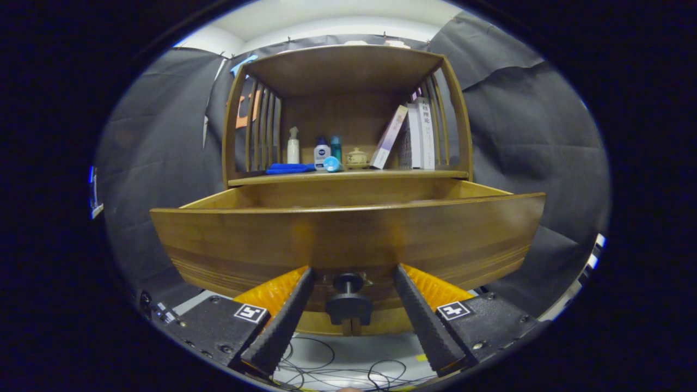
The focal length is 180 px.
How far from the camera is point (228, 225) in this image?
13.0 centimetres

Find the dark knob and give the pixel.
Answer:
[348,302]

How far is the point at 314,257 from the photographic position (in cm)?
14.1

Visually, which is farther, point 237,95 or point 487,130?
point 487,130

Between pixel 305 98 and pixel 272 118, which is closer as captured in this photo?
pixel 272 118

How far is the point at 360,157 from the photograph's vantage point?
573 millimetres

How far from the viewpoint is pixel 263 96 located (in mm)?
417

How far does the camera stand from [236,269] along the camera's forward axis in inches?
5.65

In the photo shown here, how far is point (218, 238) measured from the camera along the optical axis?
0.133 meters

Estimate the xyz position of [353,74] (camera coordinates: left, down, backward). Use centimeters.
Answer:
(-0.1, -47.0, -43.1)

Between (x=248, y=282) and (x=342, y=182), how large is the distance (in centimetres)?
30.1

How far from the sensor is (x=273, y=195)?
0.400 m

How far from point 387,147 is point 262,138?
0.403 metres

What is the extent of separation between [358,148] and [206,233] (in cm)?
56.0

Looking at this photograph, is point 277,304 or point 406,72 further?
point 406,72

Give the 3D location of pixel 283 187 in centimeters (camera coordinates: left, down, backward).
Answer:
(16.6, -3.1, -39.3)

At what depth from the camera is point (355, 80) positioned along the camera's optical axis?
18.84 inches

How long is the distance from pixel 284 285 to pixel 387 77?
669 mm

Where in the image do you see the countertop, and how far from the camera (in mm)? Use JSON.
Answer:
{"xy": [348, 175], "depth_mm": 320}

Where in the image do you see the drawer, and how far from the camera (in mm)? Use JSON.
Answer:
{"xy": [348, 234], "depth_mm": 136}
